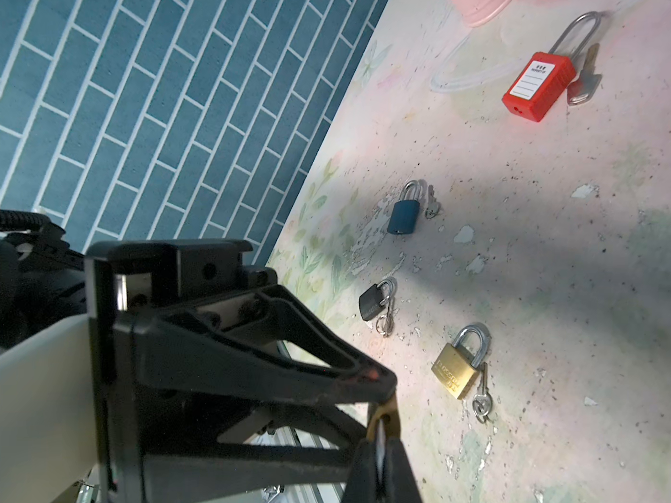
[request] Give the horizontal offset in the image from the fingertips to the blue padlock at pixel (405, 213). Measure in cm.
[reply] Right by 3.7 cm.
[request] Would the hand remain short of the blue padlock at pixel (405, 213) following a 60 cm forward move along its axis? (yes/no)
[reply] No.
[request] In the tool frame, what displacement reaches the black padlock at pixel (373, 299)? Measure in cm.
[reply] Right by 0.1 cm / down by 10.2 cm / forward by 25.0 cm.
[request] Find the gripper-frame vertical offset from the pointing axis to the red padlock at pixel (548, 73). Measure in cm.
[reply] Up by 10.5 cm.
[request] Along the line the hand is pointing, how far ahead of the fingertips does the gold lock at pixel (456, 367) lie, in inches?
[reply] 5.4 in.
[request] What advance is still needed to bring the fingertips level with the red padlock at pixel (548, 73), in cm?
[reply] 24.8 cm.
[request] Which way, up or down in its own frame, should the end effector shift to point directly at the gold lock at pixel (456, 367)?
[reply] Down.
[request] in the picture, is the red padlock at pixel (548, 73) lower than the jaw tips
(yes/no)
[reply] No.
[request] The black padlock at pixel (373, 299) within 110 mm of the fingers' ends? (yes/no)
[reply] No.
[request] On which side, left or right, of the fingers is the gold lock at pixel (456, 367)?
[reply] Right.
